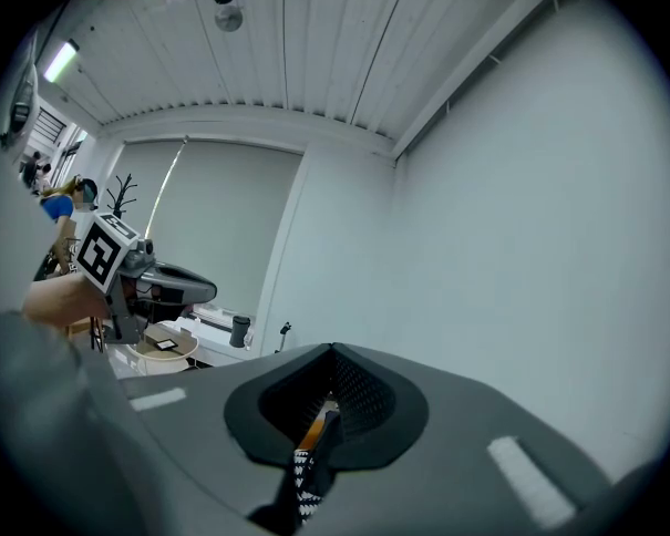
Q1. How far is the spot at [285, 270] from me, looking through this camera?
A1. About 154.0 centimeters

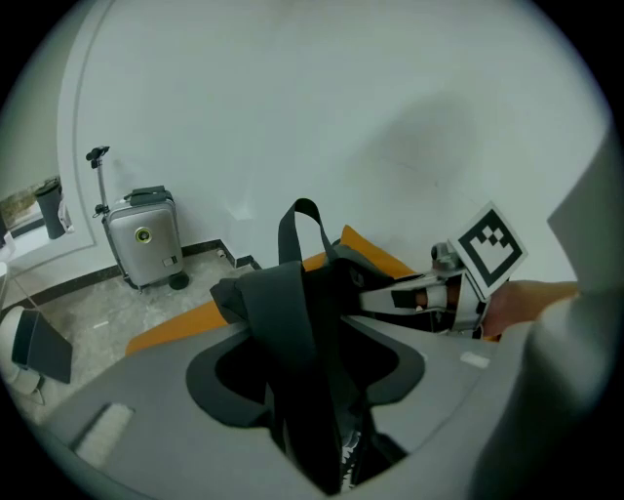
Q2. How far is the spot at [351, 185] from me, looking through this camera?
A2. About 51.1 centimeters

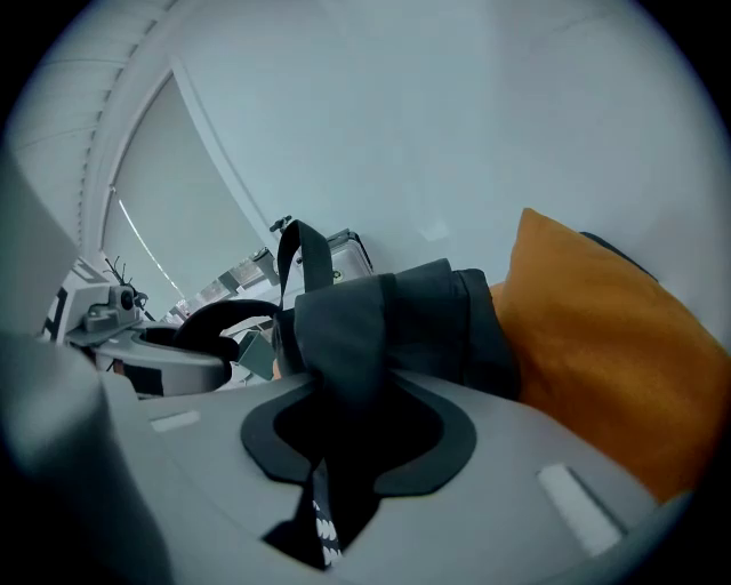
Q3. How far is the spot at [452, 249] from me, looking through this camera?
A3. About 88.4 centimeters

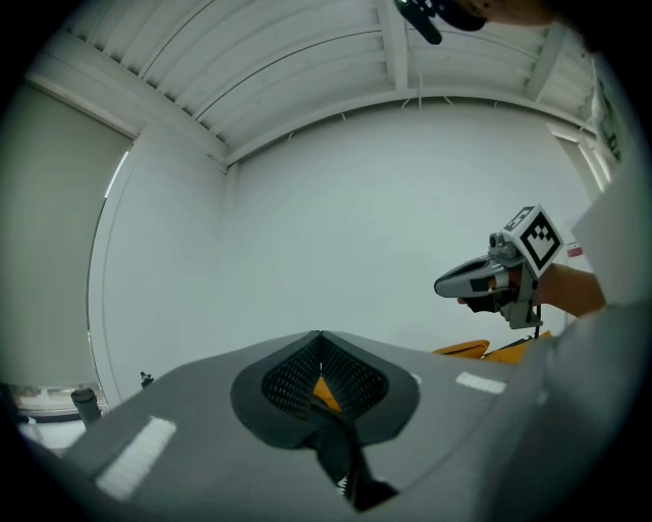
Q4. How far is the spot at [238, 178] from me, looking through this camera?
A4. About 153.9 centimeters

